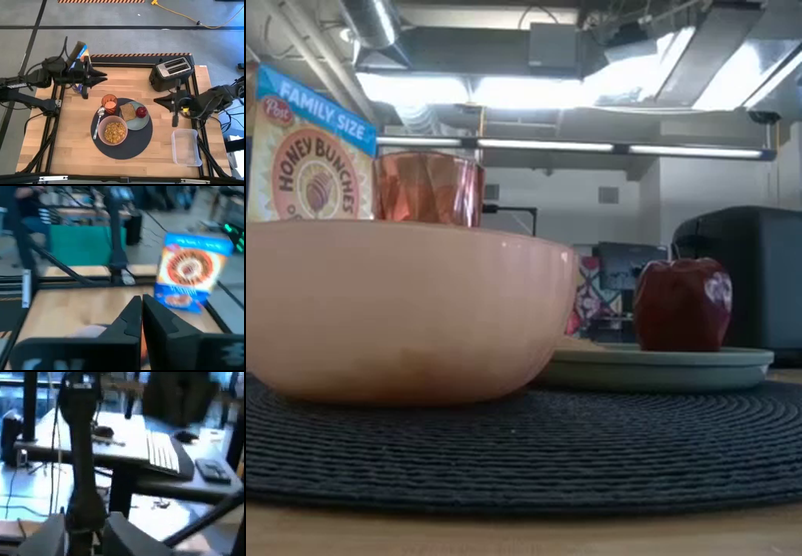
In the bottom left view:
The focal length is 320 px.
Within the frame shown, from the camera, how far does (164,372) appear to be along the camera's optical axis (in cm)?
37.2

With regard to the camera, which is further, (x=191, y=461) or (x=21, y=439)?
(x=191, y=461)

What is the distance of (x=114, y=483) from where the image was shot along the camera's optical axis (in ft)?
3.50

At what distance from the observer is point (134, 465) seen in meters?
1.05

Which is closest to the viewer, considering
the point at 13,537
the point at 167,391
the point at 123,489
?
the point at 167,391

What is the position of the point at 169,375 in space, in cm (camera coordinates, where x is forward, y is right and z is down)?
(37.1, 5.0, -9.7)

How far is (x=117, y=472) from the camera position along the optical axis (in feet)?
3.46

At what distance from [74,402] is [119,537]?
55.4 centimetres

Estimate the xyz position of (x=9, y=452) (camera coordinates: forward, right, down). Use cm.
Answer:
(319.0, -117.4, -12.1)

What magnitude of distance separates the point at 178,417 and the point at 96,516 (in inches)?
15.36

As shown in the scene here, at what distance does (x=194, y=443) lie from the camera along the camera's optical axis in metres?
1.54

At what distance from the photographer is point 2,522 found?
83.2cm

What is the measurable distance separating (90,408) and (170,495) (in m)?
0.54

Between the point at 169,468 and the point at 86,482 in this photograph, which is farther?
the point at 169,468

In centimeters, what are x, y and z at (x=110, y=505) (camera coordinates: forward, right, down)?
(109.2, -4.1, 13.8)

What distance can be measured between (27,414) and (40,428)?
13.9cm

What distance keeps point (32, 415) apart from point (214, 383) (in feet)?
2.72

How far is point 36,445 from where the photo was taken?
1.06 metres

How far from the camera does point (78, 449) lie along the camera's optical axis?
25.42 inches

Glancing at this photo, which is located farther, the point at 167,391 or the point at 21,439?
the point at 21,439

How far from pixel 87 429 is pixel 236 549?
0.43 meters

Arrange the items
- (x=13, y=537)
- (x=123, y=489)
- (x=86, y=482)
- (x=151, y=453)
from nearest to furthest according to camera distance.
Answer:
(x=86, y=482)
(x=13, y=537)
(x=123, y=489)
(x=151, y=453)

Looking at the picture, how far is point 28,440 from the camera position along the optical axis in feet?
3.59
